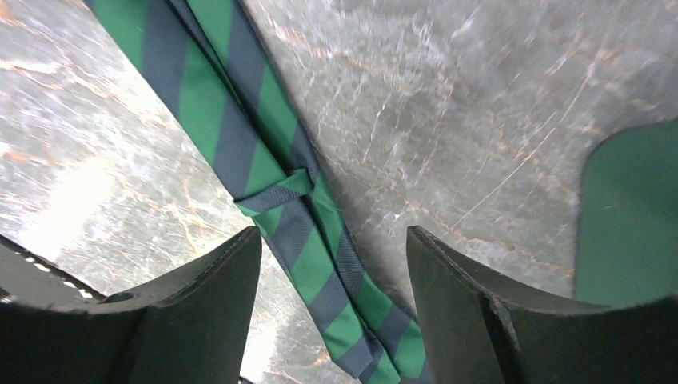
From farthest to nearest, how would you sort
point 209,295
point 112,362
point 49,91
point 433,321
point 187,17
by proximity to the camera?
point 49,91 → point 187,17 → point 433,321 → point 209,295 → point 112,362

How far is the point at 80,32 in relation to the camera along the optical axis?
0.177 meters

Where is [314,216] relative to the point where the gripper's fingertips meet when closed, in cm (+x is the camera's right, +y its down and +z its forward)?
(-1.2, -0.3, 5.8)

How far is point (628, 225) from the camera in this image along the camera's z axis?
16.8 cm

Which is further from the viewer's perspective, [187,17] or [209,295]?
[187,17]

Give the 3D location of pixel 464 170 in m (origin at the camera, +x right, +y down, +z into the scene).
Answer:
(0.076, -0.014, 0.206)

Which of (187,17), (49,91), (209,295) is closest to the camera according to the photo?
(209,295)

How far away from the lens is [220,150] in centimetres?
18.6

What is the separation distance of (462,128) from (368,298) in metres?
0.123

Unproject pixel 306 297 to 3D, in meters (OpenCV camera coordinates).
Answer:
(-0.020, 0.068, 0.228)

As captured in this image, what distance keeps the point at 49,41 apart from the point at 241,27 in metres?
0.102

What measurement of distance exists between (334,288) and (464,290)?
0.488 feet

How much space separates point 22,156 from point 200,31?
139 millimetres

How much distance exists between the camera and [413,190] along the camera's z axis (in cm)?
21.2

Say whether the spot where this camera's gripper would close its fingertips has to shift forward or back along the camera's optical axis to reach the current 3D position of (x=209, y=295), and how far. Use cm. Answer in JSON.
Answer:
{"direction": "back", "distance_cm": 6.3}

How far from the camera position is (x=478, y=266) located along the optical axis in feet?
0.318

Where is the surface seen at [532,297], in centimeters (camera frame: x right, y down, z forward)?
(4.2, 2.2, 7.4)

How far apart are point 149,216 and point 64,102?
0.080 m

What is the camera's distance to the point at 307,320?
259mm

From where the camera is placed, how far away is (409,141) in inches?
7.83

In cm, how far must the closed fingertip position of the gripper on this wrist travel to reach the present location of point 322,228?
6.1

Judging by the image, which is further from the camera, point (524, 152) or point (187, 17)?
point (524, 152)

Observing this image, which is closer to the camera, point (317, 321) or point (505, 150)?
point (505, 150)

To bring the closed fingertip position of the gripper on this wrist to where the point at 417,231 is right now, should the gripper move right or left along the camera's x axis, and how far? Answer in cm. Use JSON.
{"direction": "right", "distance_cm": 3.3}

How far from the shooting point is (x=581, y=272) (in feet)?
0.734

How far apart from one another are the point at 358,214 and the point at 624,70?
16.3 centimetres

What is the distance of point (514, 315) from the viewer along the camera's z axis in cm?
6.0
